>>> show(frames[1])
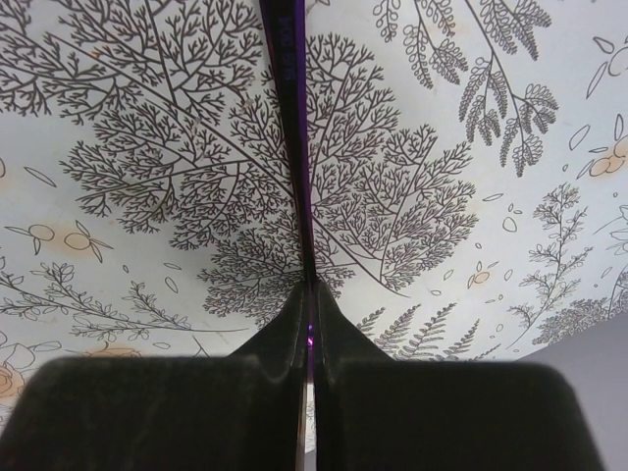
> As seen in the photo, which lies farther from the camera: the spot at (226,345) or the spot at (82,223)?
spot at (226,345)
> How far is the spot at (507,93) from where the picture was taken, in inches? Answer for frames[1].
4.2
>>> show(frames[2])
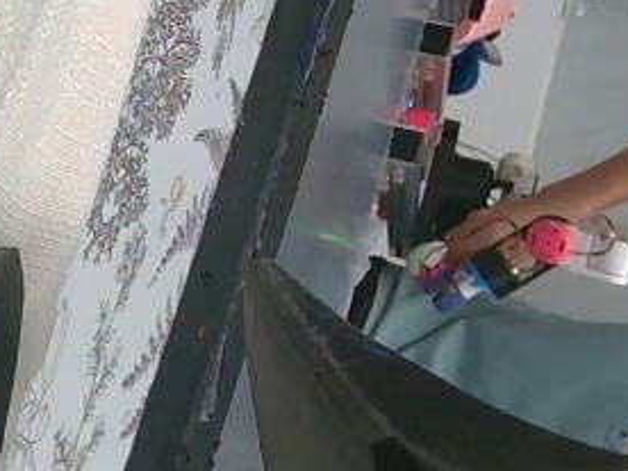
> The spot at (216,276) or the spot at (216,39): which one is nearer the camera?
spot at (216,39)
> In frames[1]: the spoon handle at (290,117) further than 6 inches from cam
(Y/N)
N
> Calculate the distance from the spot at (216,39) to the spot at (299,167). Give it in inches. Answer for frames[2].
6.4
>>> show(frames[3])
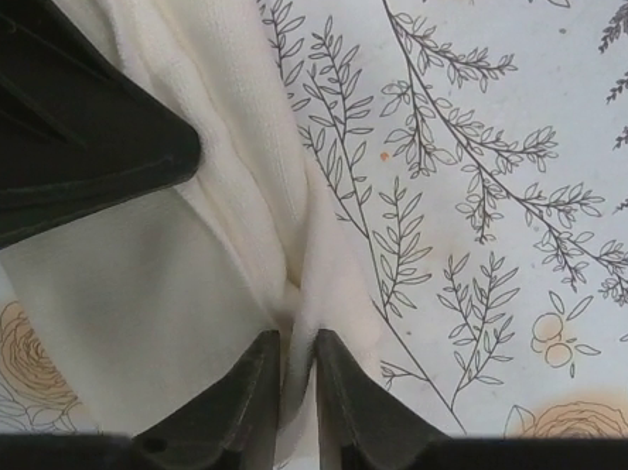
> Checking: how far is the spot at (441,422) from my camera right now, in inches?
6.9
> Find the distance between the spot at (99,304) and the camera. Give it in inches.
5.8
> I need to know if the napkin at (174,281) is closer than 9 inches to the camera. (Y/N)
Y
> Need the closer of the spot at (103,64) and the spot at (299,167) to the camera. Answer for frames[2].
spot at (103,64)
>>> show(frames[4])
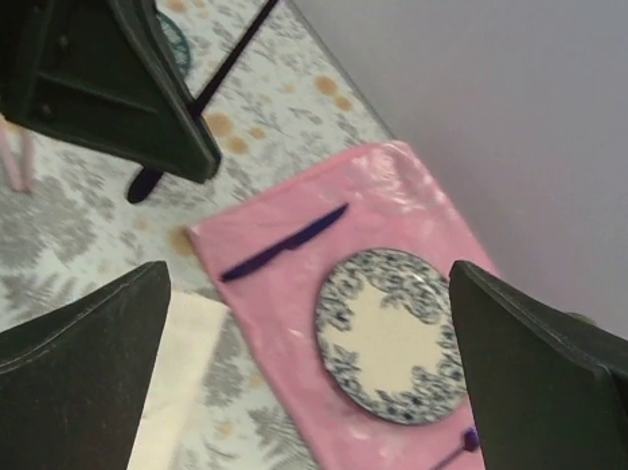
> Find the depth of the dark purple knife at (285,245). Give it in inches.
25.9
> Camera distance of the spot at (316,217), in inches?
27.3
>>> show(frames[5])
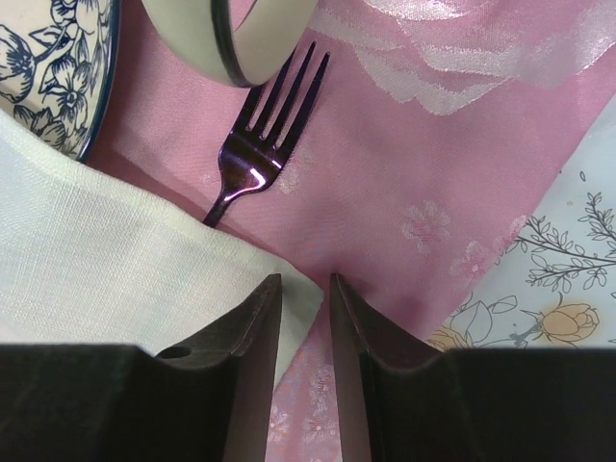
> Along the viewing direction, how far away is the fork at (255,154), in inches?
5.5
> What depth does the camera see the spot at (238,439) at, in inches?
2.7
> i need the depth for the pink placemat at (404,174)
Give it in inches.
5.1
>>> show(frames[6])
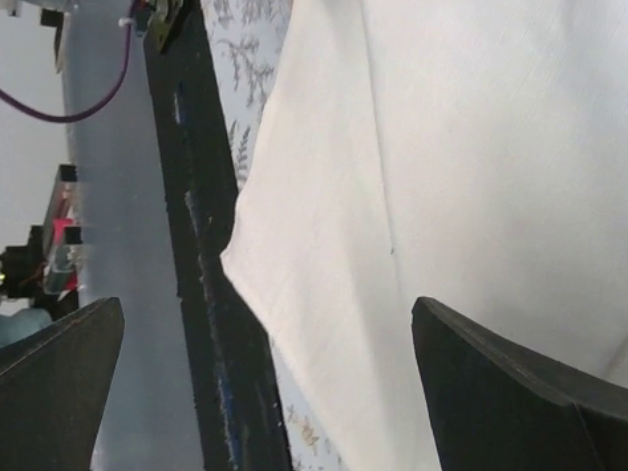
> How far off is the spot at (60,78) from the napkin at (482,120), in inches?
38.3
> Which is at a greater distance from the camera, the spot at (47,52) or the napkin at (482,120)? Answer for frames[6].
spot at (47,52)
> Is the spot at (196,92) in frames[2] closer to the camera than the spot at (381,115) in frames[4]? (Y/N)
Y
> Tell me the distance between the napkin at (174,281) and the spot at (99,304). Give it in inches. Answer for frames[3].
0.9
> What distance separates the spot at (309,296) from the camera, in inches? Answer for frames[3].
5.6
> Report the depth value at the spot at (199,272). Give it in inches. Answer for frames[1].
5.2
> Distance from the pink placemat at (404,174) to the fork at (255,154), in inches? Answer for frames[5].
2.1
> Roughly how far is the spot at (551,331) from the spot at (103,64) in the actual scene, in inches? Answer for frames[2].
39.8
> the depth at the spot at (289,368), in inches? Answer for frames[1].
2.6
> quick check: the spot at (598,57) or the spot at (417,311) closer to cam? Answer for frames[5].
spot at (598,57)
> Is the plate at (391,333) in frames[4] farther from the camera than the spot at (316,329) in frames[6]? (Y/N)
Y
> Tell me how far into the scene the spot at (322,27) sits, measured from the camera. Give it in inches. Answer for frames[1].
3.4
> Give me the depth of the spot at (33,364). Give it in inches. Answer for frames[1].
5.9
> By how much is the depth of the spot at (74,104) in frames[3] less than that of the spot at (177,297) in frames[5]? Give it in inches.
1.9
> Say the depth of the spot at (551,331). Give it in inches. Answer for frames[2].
43.5
